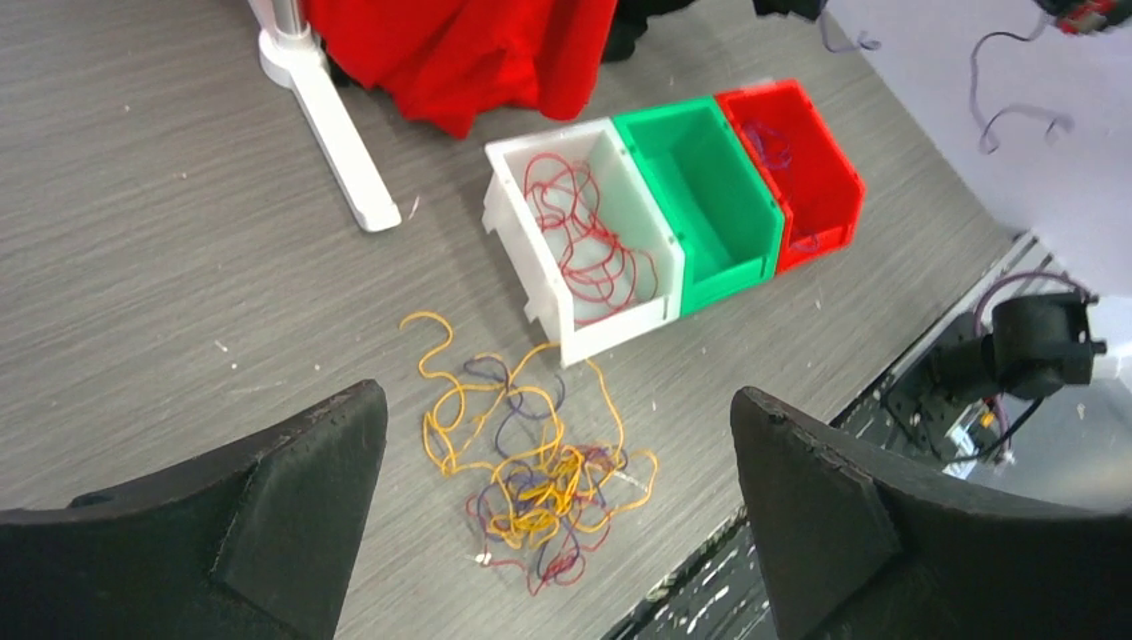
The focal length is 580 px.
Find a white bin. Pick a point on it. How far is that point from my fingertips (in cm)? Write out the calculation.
Where the fingertips would meet: at (555, 392), depth: about 14.9 cm
White bin: at (588, 143), depth: about 50.6 cm
Forward = object depth - fingertip depth = 50.6 - 14.9 = 35.7 cm
Right of the fingertips: about 2.2 cm
Down from the fingertips: about -17.6 cm
Distance = sqrt(forward^2 + right^2 + down^2) = sqrt(35.7^2 + 2.2^2 + (-17.6)^2) = 39.9 cm
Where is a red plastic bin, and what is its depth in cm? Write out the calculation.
Location: (808, 172)
Opposite edges: (770, 83), (828, 252)
Size in pixels = sqrt((828 - 770)^2 + (252 - 83)^2) = 179 px
True size: about 18.2 cm
Depth = focal length * true size / size in pixels = 580 * 18.2 / 179 = 59.0 cm
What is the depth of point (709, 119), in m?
0.551
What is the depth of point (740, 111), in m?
0.582
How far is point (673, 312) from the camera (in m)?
0.505
